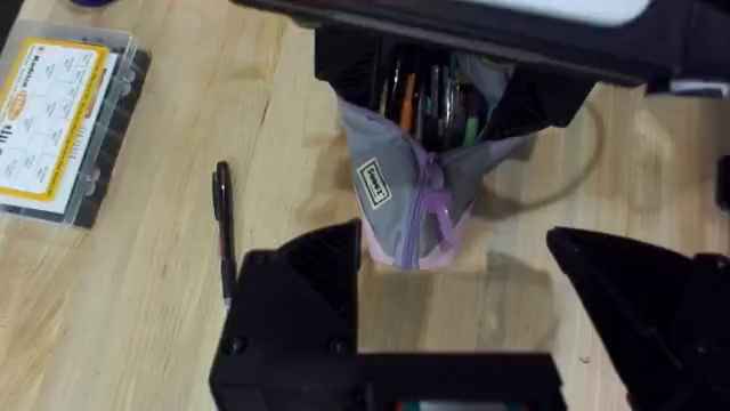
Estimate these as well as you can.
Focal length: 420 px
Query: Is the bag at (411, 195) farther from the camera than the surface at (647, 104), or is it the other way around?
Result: the surface at (647, 104)
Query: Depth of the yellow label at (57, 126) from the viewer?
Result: 38.9 cm
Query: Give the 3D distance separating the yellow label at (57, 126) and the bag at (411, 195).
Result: 33.9 cm
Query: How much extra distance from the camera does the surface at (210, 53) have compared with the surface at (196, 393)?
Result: 8.5 cm
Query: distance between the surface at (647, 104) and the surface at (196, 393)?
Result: 47.3 cm
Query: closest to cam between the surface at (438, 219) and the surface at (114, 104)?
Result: the surface at (438, 219)
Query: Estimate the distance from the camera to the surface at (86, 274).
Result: 38.8 cm
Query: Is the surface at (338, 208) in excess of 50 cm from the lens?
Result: no
